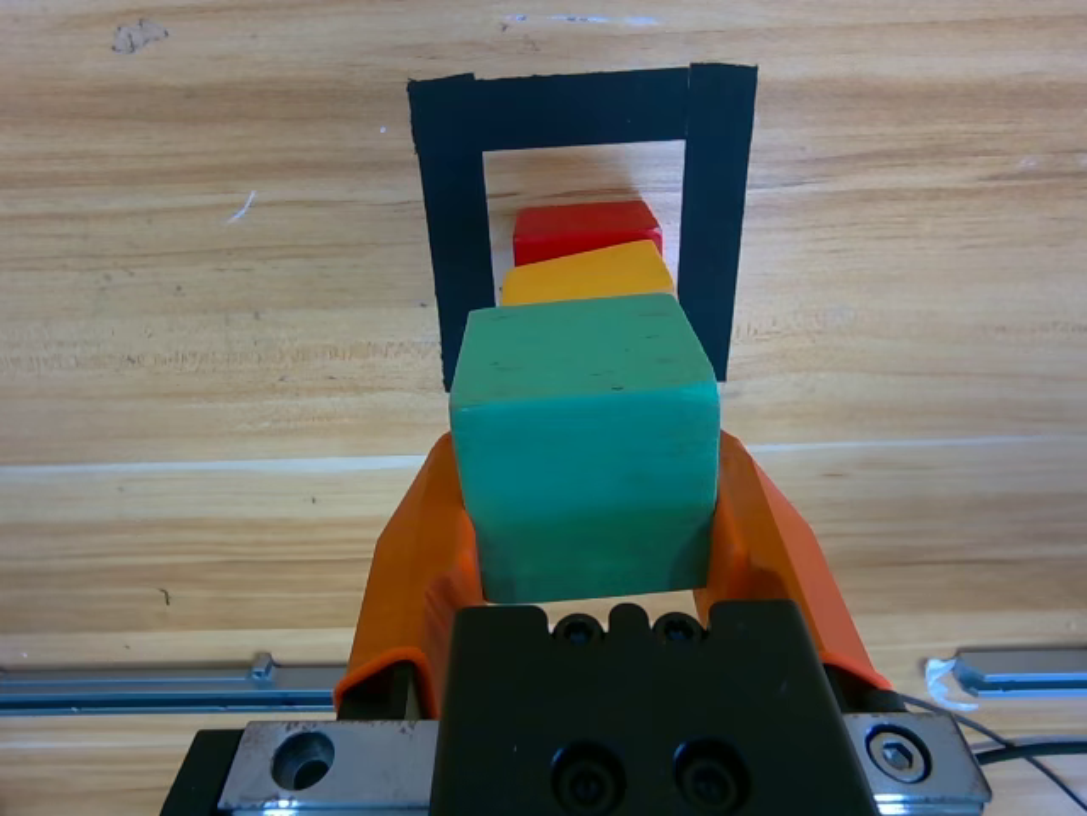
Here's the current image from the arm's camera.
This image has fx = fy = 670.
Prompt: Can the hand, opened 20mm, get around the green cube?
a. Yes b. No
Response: b. No

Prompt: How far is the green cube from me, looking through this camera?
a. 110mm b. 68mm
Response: a. 110mm

